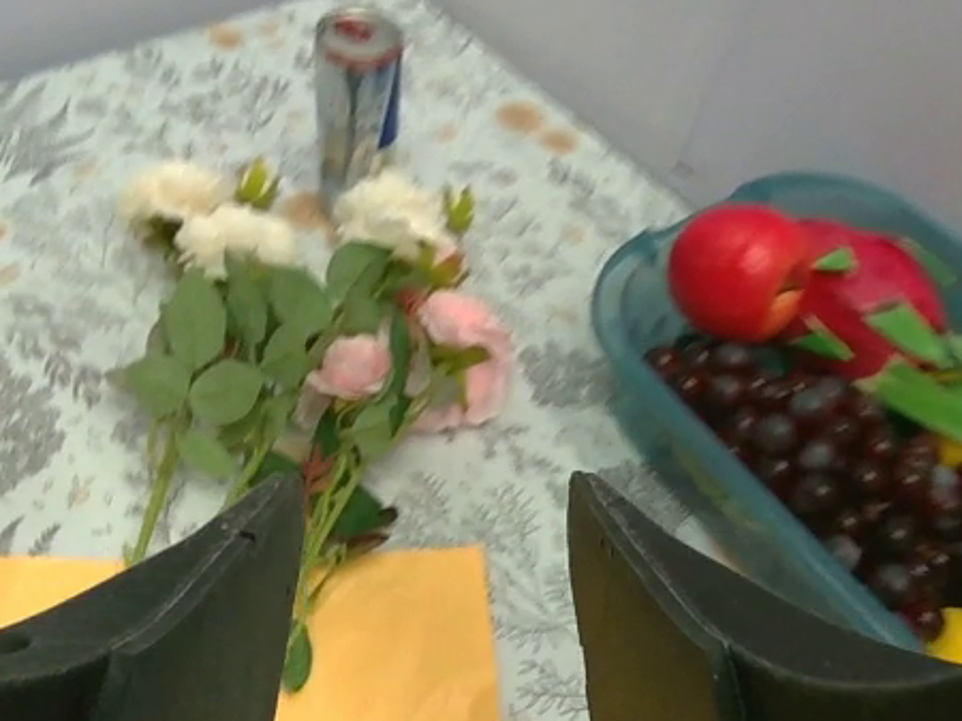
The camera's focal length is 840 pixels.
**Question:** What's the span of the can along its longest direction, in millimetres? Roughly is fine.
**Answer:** roughly 100 mm

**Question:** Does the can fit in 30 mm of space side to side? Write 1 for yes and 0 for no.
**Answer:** 0

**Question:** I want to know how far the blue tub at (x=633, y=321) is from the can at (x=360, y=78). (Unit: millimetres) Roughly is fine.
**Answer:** roughly 210 mm

